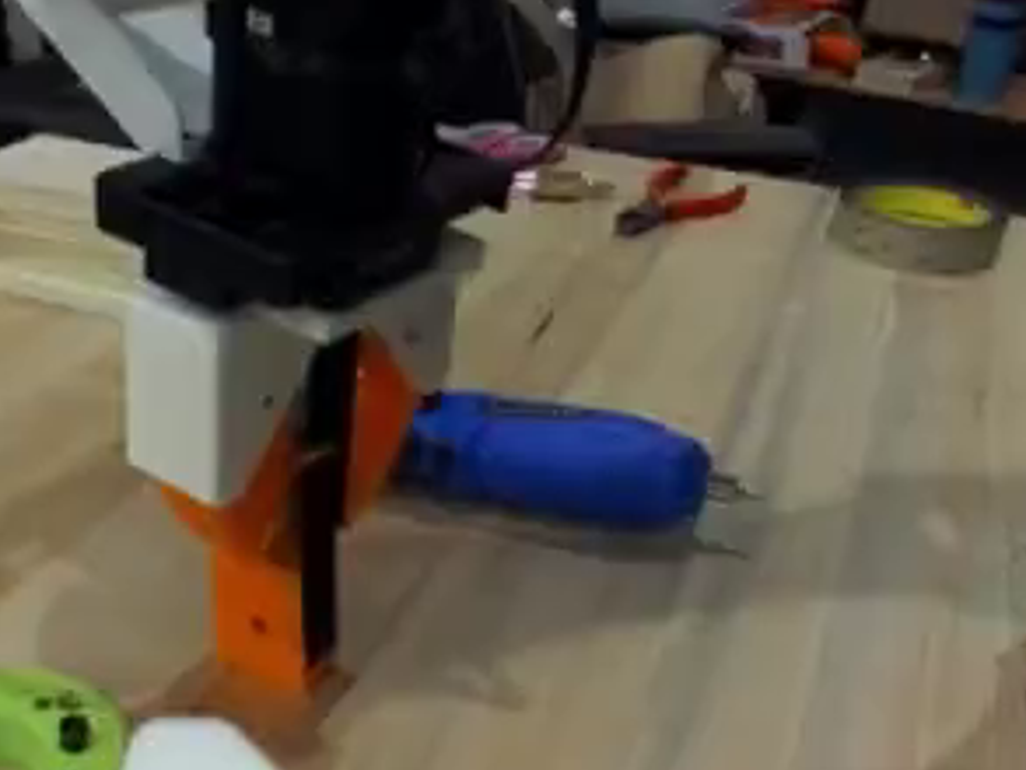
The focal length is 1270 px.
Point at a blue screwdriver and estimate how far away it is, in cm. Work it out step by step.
Position in the image: (565, 463)
Edges: (562, 521), (580, 407)
Apparent size = sqrt((580 - 562)^2 + (521 - 407)^2) = 115 px
Physical size: about 4.6 cm
Distance from the camera = focal length * physical size / apparent size = 1270 * 4.6 / 115 = 50.8 cm
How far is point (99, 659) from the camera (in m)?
0.440
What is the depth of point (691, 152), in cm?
118.5
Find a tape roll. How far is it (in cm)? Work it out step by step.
Position in the image: (915, 225)
Edges: (833, 214), (999, 242)
Apparent size = sqrt((999 - 833)^2 + (242 - 214)^2) = 168 px
Physical size: about 10.3 cm
Distance from the camera = focal length * physical size / apparent size = 1270 * 10.3 / 168 = 77.9 cm
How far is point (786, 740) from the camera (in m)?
0.424
